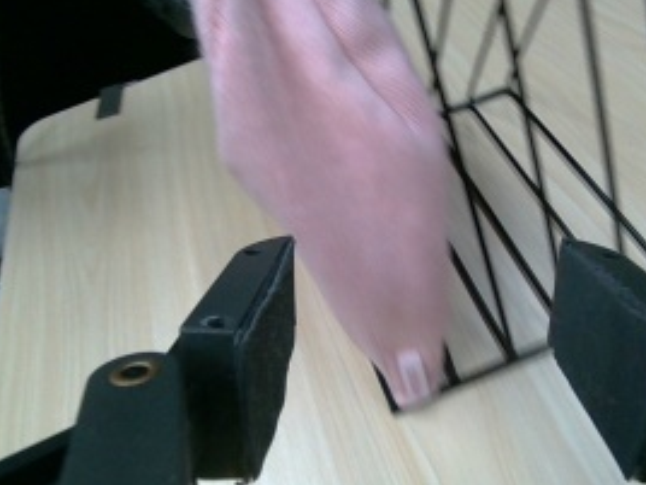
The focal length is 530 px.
* **depth margin point 148,126 over point 471,437:** 8.7 inches
* **sensor-to-cloth at 324,129 distance:** 6.9 inches
* **range to point 194,343:** 2.8 inches
* **depth of point 550,266:** 10.9 inches
* **range to point 555,37:** 15.4 inches
